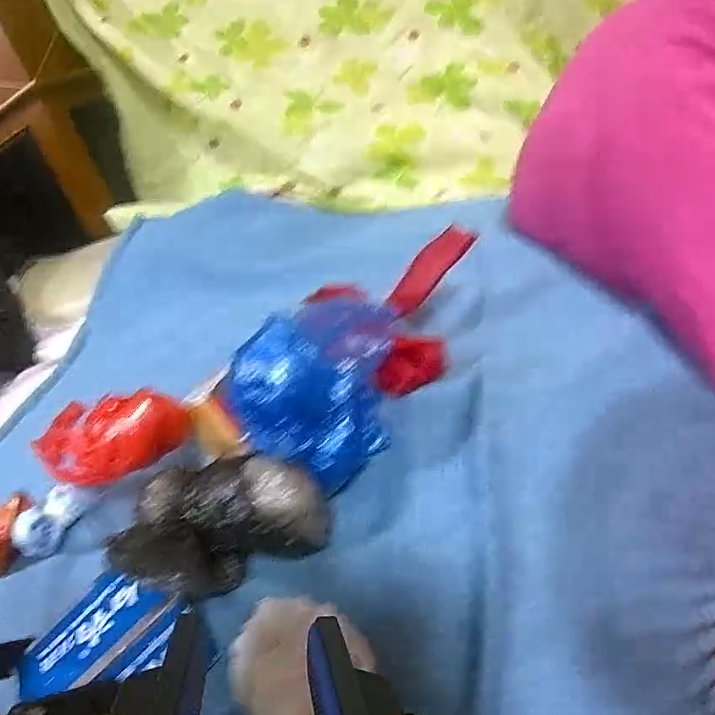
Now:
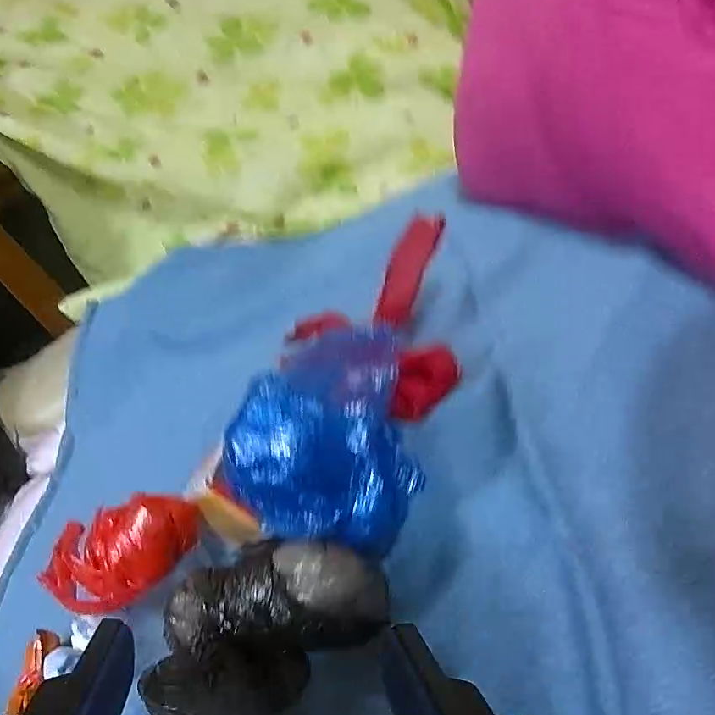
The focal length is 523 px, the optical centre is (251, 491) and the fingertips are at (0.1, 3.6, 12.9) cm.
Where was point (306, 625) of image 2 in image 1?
[255, 527]
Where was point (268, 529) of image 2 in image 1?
[247, 440]
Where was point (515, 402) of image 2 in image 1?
[484, 404]
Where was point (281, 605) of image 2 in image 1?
[238, 505]
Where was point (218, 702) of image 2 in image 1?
[165, 572]
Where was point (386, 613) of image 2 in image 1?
[325, 540]
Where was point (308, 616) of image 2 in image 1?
[259, 520]
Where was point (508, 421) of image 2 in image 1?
[472, 417]
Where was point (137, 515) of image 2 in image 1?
[139, 406]
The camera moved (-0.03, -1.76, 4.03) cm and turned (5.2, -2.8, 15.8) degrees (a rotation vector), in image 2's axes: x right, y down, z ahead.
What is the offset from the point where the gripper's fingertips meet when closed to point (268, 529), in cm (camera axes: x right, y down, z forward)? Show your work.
Match in image 1: (247, 440)
Lens distortion: small
Corrected for the turn = (247, 440) rotated by (-5.2, 2.8, -15.8) degrees = (265, 487)
Parallax in y = 487 − 529 = -42 px
Pixels from centre = 487 − 491 = -4 px
Depth = (focal length × move down − pixels from centre × move ahead) ÷ parallax = (523 × (-1.76) − (-4) × 4.03) ÷ (-42) = (-920.48 − (-16.12)) ÷ (-42) = -904.36 ÷ (-42) = 21.5 cm
Right of the camera = (x − centre x) × depth ÷ focal length = (268 − 251) × 21.5 ÷ 523 = 0.7 cm
Down from the camera = (y − centre y) × depth ÷ focal length = (529 − 491) × 21.5 ÷ 523 = 1.6 cm
Offset = (right, down, depth) − fingertips = (0.7, 1.6, 21.5) − (0.1, 3.6, 12.9) = (0.6, -2.0, 8.6) cm
Between the fingers? no
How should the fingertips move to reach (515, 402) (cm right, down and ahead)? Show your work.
Match in image 1: (484, 404)
Lens distortion: too large to triangulate
Estimated depth ≈ 23.6 cm
Right of the camera ≈ 13.3 cm
Down from the camera ≈ -4.5 cm
Offset = (right, down, depth) − fingertips = (13.3, -4.5, 23.6) − (0.1, 3.6, 12.9) = (13.2, -8.1, 10.7) cm
Between the fingers? no
